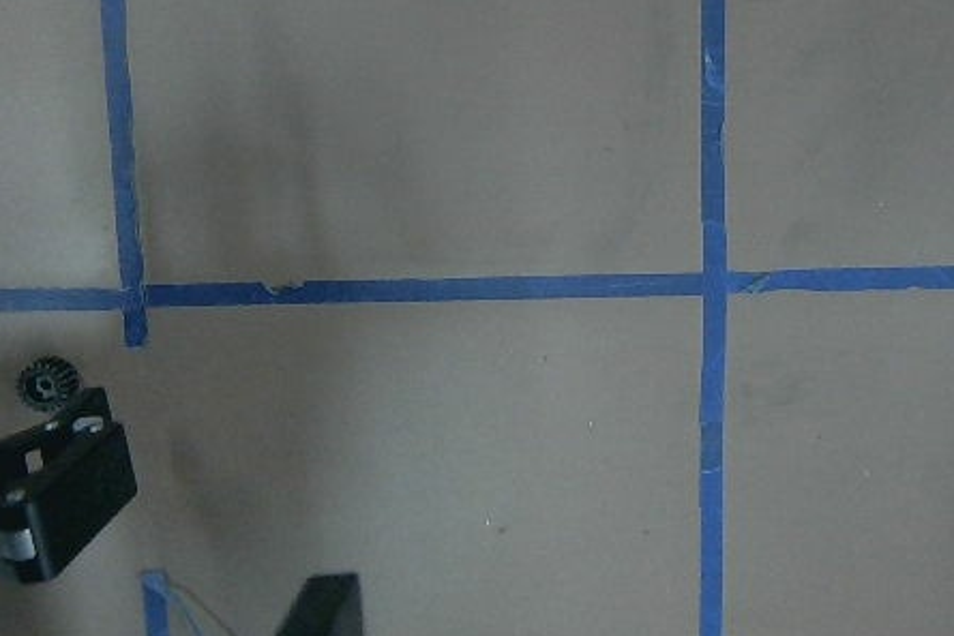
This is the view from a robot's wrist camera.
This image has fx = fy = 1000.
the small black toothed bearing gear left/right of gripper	left
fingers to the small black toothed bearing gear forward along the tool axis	259 mm
